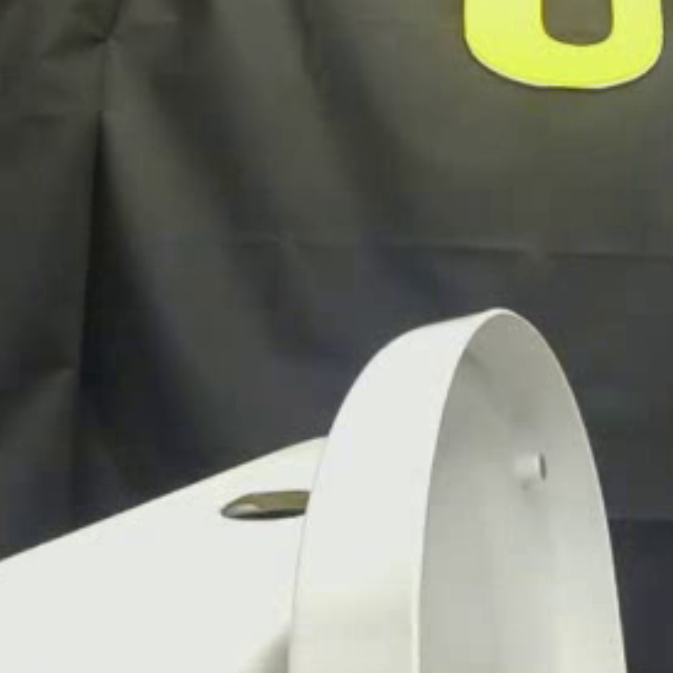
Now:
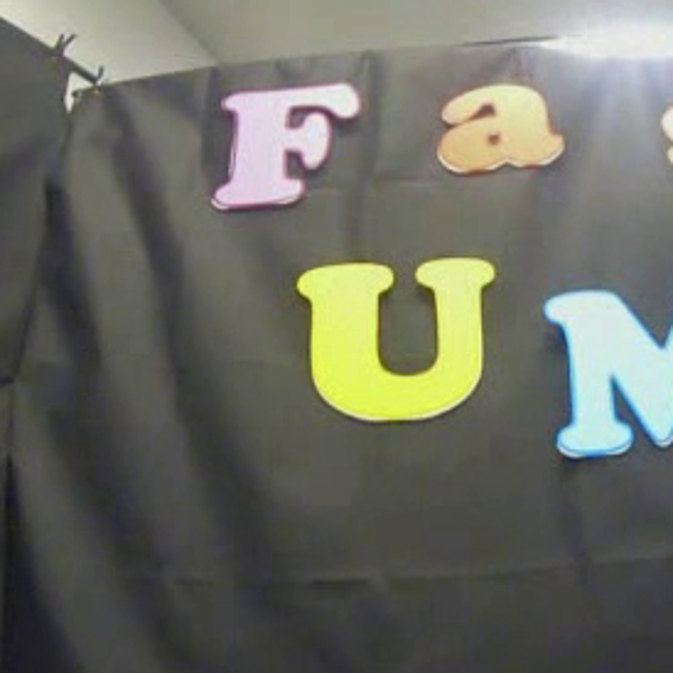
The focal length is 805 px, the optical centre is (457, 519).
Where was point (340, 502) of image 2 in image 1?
[494, 167]
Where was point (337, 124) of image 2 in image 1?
out of view
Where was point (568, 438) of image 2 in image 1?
out of view
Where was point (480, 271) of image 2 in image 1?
out of view
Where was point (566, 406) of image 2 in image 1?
out of view
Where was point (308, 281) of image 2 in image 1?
out of view
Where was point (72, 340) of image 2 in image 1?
out of view
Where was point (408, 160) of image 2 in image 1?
out of view
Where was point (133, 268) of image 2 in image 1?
out of view
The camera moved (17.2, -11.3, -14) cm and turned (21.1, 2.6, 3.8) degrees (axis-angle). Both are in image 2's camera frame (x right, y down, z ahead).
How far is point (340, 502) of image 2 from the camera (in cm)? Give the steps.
Match in image 1: (494, 167)
Lens distortion: too large to triangulate
Estimated depth ≈ 128.0 cm
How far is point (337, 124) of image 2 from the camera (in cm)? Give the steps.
Match in image 1: out of view, so can't triangulate
Estimated depth ≈ 148.7 cm
